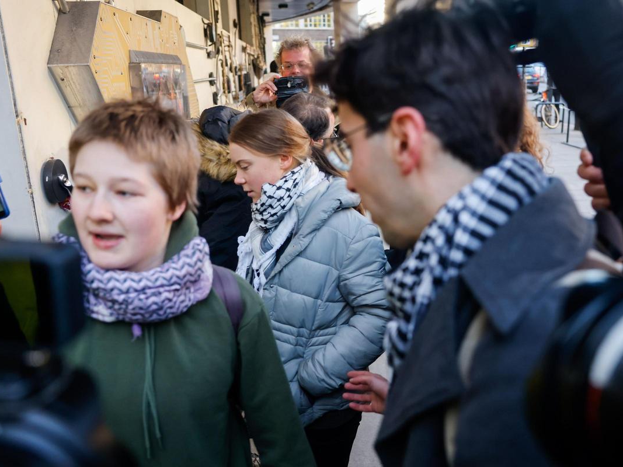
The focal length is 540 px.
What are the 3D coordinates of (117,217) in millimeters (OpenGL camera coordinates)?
(-467, 39, -1284)

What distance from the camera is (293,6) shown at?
26.4m

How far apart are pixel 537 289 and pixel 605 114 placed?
33 cm

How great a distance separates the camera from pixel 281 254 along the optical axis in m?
2.24

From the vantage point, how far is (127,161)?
1.32 m

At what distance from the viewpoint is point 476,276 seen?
84 cm

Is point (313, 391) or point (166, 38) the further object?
point (166, 38)

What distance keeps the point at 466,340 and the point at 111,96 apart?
2.47 m

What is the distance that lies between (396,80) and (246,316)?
2.64 ft

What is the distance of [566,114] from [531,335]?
48.9 ft

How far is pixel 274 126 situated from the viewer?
2422mm

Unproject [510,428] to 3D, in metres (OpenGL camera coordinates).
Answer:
(0.28, -0.27, -0.76)

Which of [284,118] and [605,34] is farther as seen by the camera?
[284,118]

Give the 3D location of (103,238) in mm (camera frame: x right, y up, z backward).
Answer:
(-510, -12, -1312)

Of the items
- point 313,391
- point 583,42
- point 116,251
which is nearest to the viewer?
point 583,42

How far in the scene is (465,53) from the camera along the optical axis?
95 cm

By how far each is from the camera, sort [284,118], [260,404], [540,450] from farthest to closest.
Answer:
1. [284,118]
2. [260,404]
3. [540,450]

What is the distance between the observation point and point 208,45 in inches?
350

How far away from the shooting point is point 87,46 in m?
2.58

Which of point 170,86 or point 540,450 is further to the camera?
point 170,86

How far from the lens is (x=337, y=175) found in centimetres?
254

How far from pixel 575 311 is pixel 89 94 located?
8.58ft

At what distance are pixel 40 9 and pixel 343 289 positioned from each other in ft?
6.26
